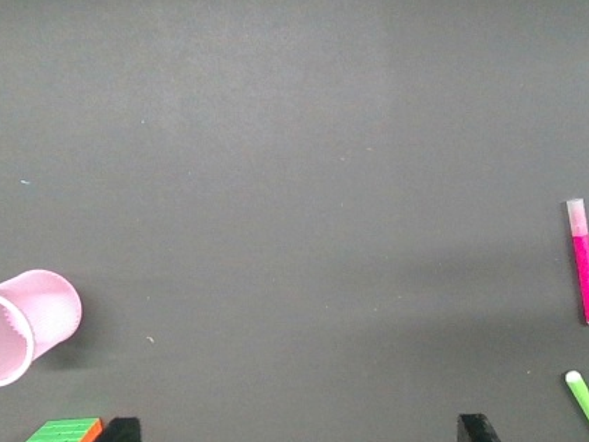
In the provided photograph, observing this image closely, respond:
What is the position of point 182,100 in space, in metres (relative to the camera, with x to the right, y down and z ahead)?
(-0.107, -0.116, 0.538)

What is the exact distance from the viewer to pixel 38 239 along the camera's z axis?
1.891 feet

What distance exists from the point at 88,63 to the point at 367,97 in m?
0.270

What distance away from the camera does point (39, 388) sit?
0.603 m

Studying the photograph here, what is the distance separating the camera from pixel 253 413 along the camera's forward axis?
1.907 ft

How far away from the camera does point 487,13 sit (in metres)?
0.495

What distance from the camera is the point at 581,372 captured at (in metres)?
0.535

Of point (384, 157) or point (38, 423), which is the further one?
point (38, 423)

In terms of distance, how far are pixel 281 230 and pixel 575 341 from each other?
0.323 m

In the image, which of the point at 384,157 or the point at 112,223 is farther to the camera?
the point at 112,223

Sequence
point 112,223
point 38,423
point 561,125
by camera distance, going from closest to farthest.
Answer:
point 561,125, point 112,223, point 38,423

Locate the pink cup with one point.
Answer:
(7, 325)

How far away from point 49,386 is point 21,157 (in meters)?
0.247

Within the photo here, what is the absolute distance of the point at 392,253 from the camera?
0.539 m

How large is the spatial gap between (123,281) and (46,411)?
17.9 centimetres

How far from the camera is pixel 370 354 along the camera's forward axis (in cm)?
55.7

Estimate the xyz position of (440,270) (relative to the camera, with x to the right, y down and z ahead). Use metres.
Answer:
(0.147, 0.050, 0.536)

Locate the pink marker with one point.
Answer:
[584, 263]

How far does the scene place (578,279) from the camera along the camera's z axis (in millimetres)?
521
